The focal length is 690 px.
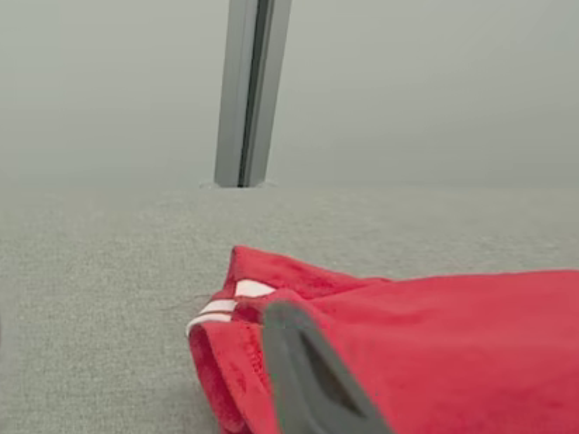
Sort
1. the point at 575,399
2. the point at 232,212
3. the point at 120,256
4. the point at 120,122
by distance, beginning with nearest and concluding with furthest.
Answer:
the point at 575,399
the point at 120,256
the point at 232,212
the point at 120,122

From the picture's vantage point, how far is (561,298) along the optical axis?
0.334 meters

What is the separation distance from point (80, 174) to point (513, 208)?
49.1cm

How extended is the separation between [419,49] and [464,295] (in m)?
0.578

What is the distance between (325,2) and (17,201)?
47.1 cm

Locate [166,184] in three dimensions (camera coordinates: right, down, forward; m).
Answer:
(-0.147, -0.041, 0.829)

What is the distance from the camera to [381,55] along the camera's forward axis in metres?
0.843

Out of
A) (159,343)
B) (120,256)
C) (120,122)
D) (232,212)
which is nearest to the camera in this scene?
(159,343)

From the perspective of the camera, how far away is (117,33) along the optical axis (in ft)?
2.451

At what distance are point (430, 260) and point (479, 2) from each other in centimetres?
51.7

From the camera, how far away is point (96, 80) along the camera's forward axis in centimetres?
76.2

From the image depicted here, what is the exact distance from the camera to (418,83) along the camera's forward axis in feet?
2.856

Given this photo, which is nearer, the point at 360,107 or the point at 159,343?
the point at 159,343

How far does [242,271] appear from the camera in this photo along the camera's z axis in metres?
0.322

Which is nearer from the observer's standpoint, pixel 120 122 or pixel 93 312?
pixel 93 312

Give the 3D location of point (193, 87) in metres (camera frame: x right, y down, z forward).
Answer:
(-0.110, -0.149, 0.797)

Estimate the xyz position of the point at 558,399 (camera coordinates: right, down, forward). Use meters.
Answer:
(0.091, 0.063, 0.253)

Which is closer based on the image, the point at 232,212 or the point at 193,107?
the point at 232,212

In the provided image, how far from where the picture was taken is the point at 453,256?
432 millimetres

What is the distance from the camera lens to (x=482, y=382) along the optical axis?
252 millimetres

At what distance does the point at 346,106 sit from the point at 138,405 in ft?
2.091

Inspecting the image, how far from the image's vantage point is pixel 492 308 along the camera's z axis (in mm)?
315

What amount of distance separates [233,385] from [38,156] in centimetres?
62.1
